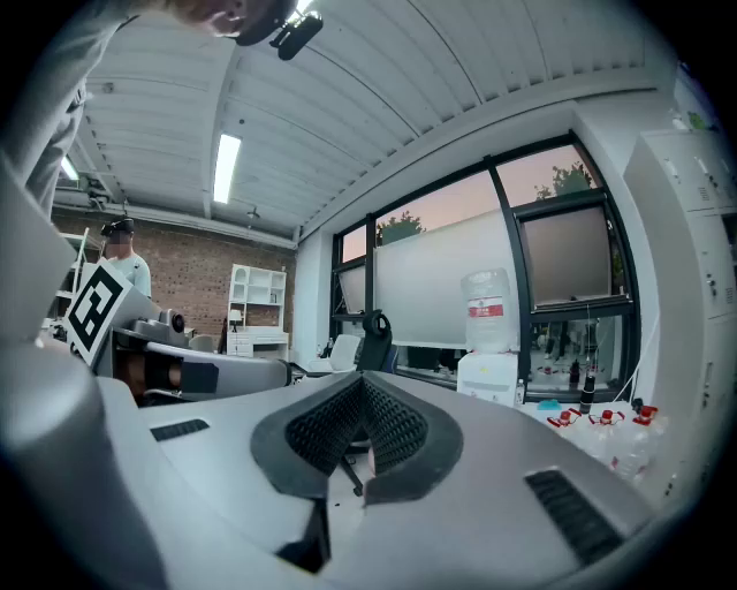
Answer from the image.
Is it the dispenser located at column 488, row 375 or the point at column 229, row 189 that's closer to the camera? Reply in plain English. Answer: The nearer one is the dispenser located at column 488, row 375.
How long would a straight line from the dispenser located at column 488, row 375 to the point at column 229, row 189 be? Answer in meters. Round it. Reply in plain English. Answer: Estimated: 2.8 metres.
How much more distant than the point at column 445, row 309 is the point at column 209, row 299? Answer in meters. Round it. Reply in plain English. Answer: 0.6 metres farther.
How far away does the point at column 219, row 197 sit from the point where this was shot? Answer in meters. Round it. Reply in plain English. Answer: About 1.6 metres.
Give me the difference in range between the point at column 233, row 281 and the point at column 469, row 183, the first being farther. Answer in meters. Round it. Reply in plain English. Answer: Something like 1.0 metres.
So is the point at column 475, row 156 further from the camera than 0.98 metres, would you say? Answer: Yes
